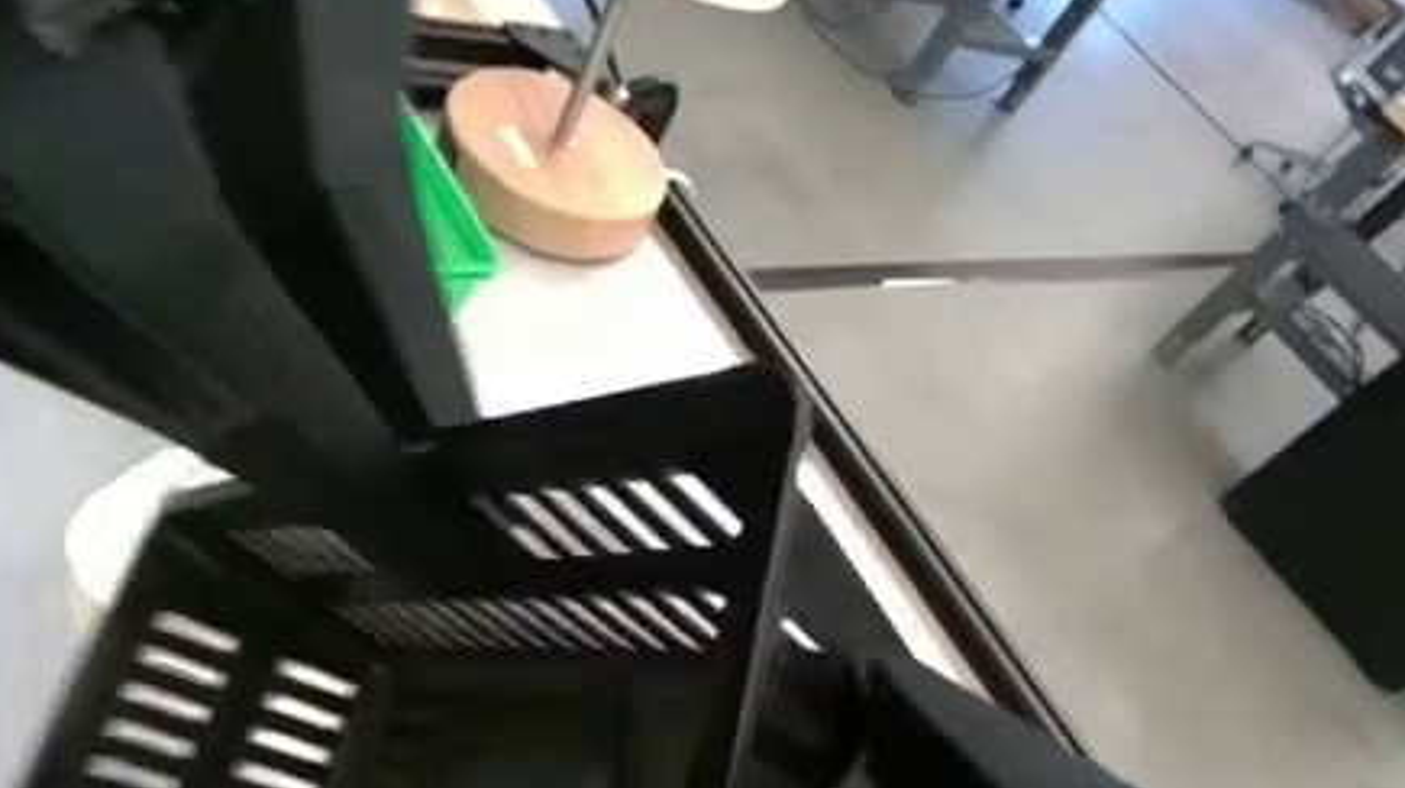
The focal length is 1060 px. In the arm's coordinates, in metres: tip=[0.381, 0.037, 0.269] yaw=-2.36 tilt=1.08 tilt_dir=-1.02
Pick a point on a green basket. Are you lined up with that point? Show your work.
Green basket: at (460, 234)
Where the gripper would land if lowered vertically: (782, 714)
Error right in the image ≈ -0.028 m
Error up in the image ≈ 0.374 m
Image right, in the arm's axes = (cos(yaw), sin(yaw)) = (cos(-2.36), sin(-2.36)) = (-0.710, -0.704)
Image up, in the arm's axes = (-sin(yaw), cos(yaw)) = (0.704, -0.710)
Move = error right · image right + error up · image up = -0.028 · (-0.710, -0.704) + 0.374 · (0.704, -0.710) = (0.283, -0.246) m
New position = tip + move = (0.381, 0.037) + (0.283, -0.246) = (0.664, -0.209) m
Distance to move = √(0.283² + (-0.246)²) = 0.375 m
Lined up (within 0.02 m)? 0.375 ≥ 0.02, so no
